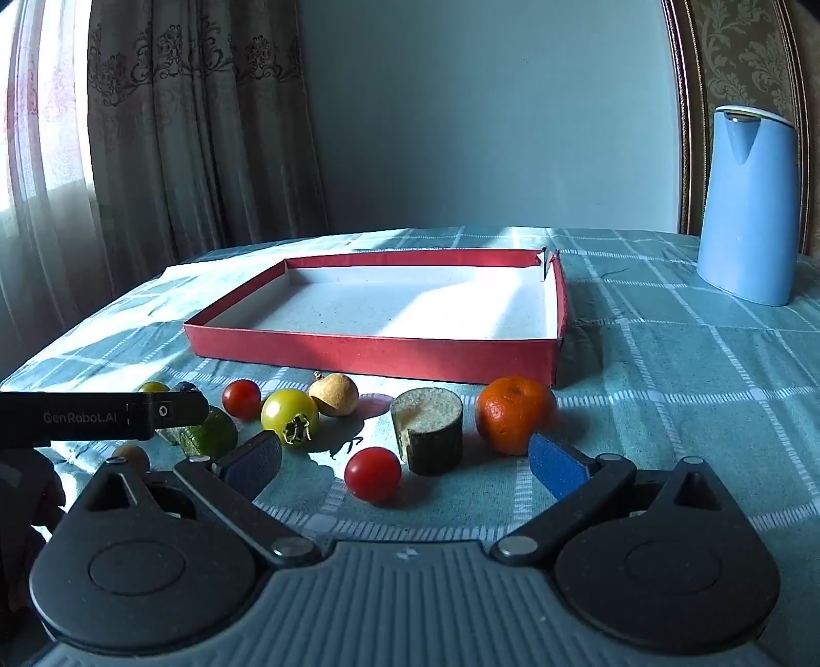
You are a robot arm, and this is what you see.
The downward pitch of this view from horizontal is 27 deg.
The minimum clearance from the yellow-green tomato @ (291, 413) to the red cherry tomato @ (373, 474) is 4.0 centimeters.
